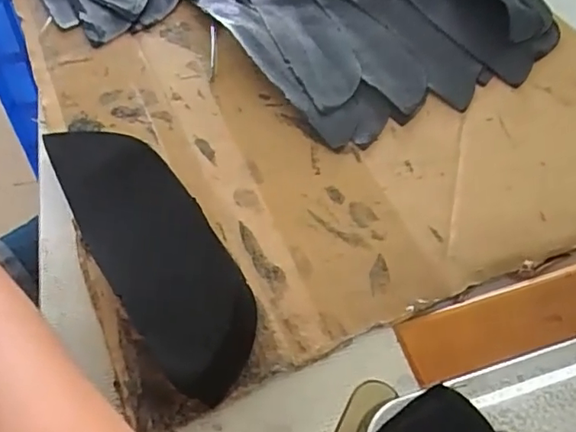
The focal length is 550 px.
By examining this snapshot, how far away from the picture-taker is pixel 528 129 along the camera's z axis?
32.0cm

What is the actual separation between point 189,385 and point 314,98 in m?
0.19

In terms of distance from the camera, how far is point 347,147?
308mm

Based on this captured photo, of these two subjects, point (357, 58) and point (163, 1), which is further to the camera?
point (163, 1)

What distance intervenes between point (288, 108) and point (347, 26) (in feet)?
0.31

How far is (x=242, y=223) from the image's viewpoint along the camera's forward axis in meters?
0.27

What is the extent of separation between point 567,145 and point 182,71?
231 mm

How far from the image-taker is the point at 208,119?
1.055ft

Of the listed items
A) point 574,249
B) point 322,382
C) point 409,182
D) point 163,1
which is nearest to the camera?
point 322,382

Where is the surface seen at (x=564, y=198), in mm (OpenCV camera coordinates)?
(144, -9, 287)

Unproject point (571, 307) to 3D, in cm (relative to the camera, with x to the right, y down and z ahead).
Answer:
(12.4, 4.0, 24.1)

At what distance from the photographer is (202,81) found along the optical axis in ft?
1.12

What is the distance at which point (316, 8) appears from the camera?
387mm

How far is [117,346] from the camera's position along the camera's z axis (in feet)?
0.76

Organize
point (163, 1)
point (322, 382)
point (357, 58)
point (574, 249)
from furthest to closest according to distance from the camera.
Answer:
point (163, 1)
point (357, 58)
point (574, 249)
point (322, 382)

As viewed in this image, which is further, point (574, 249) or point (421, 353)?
point (574, 249)

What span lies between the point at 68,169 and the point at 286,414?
153 millimetres

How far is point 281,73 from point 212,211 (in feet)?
0.35

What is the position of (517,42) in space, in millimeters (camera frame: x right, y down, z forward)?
(153, -116, 370)

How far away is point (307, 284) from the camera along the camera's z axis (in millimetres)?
254

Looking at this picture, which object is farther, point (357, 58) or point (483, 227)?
point (357, 58)

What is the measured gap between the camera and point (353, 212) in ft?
0.92

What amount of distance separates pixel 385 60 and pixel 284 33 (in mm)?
69
